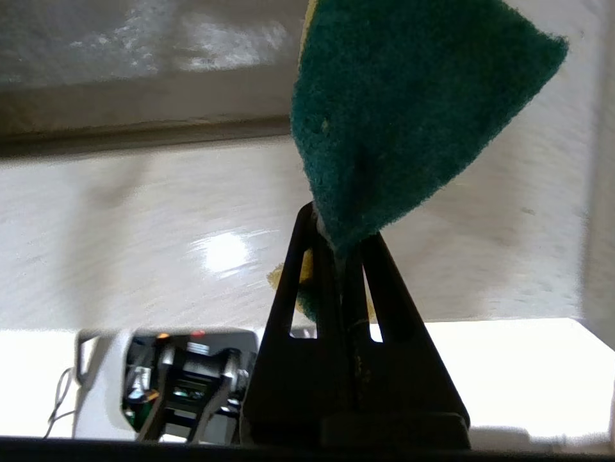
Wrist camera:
dist the spot at pixel (70, 422) to the spot at pixel (184, 367)? (in meters) Tell me briefly.

distance from the spot at pixel (70, 422) to the spot at pixel (184, 367) is roughly 0.310 m

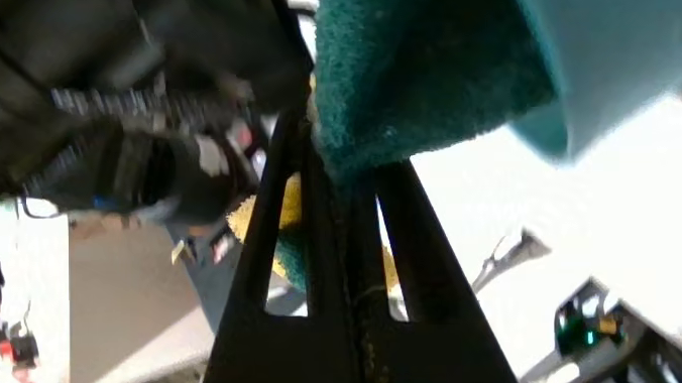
dist the spot at pixel (353, 181) to the spot at pixel (224, 205)? (in meters) Tell me briefly.

distance from the spot at pixel (353, 181) to the spot at pixel (224, 205) is roughly 0.475 m

